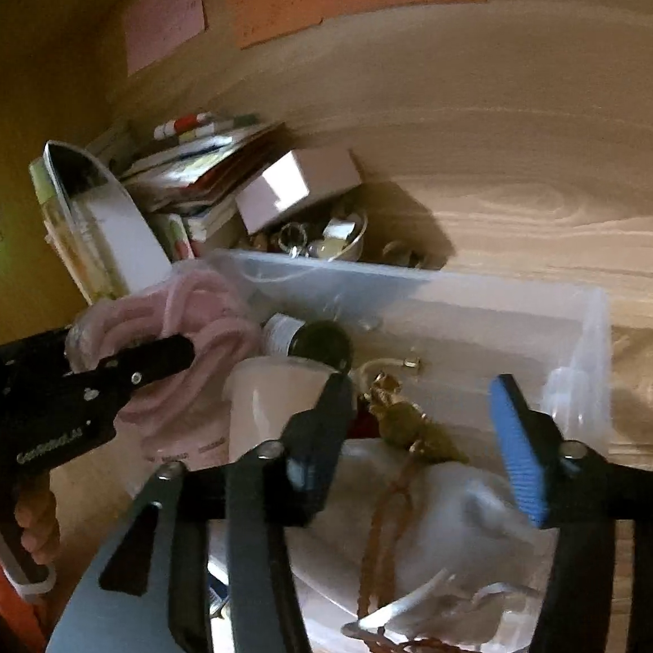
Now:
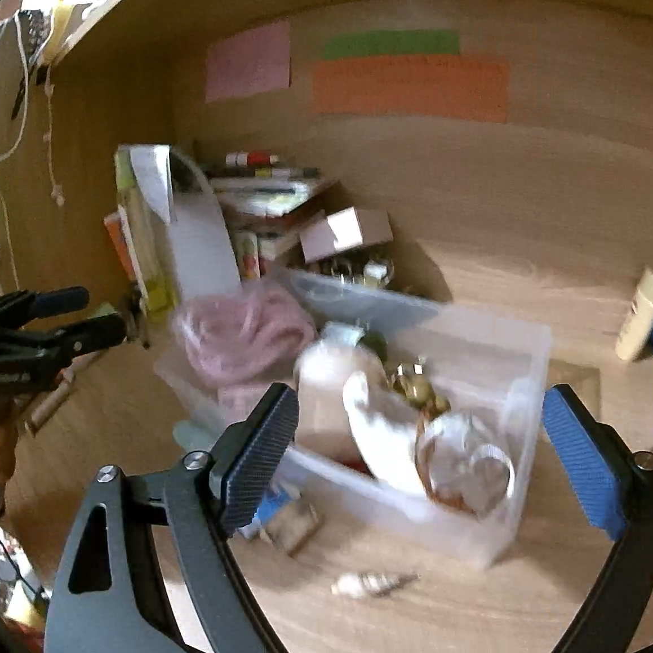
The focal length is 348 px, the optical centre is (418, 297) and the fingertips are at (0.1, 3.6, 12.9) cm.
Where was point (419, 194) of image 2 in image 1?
[386, 117]
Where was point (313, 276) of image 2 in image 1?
[256, 253]
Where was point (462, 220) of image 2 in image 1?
[449, 142]
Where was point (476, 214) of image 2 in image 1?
[467, 132]
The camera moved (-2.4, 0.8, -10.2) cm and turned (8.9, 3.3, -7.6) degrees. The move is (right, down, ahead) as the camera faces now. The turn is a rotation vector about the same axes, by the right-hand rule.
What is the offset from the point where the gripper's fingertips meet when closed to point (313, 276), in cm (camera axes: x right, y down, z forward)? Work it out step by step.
Match in image 1: (256, 253)
Lens distortion: too large to triangulate
Depth by eye ≈ 31.0 cm
Right of the camera ≈ -9.7 cm
Down from the camera ≈ -1.9 cm
From the fingertips = (right, down, depth) - fingertips = (-9.7, -1.9, 31.0) - (0.1, 3.6, 12.9) = (-9.8, -5.5, 18.1) cm
Between the fingers? no
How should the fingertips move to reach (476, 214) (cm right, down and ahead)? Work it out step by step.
Match in image 1: (467, 132)
Lens distortion: too large to triangulate
Depth by eye ≈ 34.7 cm
Right of the camera ≈ 5.9 cm
Down from the camera ≈ -8.5 cm
From the fingertips = (right, down, depth) - fingertips = (5.9, -8.5, 34.7) - (0.1, 3.6, 12.9) = (5.8, -12.1, 21.8) cm
Between the fingers? no
